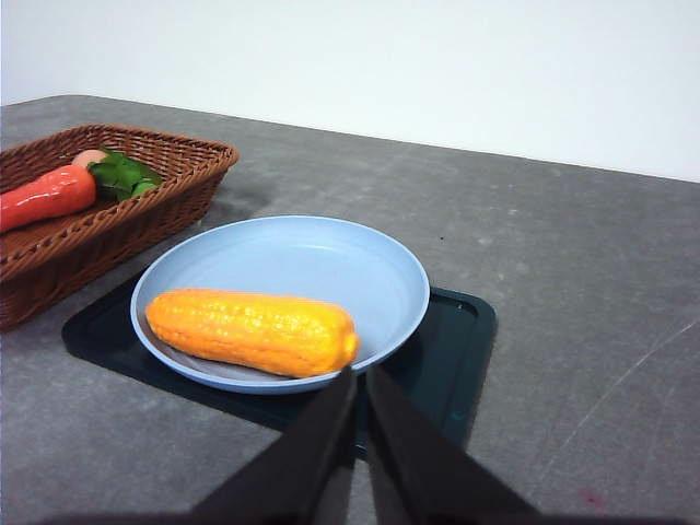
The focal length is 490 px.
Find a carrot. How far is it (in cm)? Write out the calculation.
Position in the image: (63, 190)
Edge pixels: (39, 177), (50, 217)
Span in pixels = sqrt((50 - 39)^2 + (217 - 177)^2) = 41 px
Physical span: about 3.6 cm
Depth = focal length * physical span / span in pixels = 490 * 3.6 / 41 = 43.0 cm
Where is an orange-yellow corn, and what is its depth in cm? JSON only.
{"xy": [278, 334], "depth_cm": 27.4}
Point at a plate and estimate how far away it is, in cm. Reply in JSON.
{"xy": [343, 263], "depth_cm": 40.5}
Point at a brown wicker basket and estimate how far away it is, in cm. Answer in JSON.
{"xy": [55, 256], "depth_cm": 31.6}
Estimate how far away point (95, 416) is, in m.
0.27
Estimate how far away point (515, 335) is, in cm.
34.9
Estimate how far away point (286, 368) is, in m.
0.28
